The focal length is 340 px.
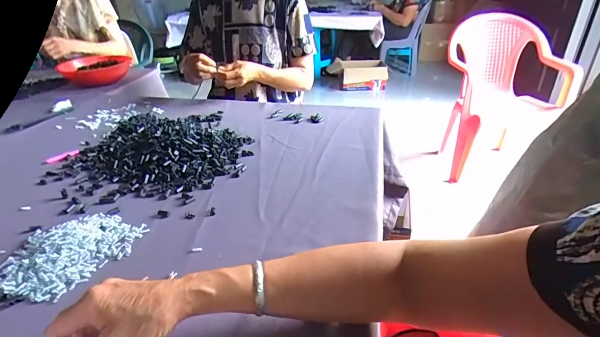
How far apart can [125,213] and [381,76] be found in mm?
2519

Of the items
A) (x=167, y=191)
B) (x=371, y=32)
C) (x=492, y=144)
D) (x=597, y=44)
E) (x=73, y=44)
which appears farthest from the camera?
(x=371, y=32)

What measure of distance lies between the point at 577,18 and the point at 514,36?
84.3 cm

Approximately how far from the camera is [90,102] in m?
1.07

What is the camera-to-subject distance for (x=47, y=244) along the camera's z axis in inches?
18.61

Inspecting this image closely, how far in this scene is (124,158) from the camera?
2.273 feet

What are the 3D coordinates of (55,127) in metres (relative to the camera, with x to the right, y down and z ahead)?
(-0.636, -0.108, 0.894)

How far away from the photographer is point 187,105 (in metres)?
1.01

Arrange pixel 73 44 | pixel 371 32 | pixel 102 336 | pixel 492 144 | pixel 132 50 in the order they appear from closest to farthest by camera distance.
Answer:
pixel 102 336 < pixel 73 44 < pixel 132 50 < pixel 492 144 < pixel 371 32

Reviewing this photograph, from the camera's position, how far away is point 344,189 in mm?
614

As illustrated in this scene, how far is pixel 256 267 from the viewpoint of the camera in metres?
0.35

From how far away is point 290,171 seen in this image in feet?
2.20

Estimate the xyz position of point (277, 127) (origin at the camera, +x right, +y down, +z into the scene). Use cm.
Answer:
(-5.7, -10.3, 86.8)

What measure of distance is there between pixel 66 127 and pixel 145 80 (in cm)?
49.7

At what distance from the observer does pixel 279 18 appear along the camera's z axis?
3.341ft

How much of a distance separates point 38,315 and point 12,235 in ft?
0.62

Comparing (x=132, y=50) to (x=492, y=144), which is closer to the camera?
(x=132, y=50)

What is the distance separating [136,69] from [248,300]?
1.62 metres

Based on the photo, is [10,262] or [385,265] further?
[10,262]

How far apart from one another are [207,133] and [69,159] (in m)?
0.29

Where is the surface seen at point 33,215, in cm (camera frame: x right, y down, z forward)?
(-43.9, 7.8, 56.5)

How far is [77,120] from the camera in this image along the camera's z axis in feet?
3.06

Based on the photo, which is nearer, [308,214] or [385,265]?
[385,265]
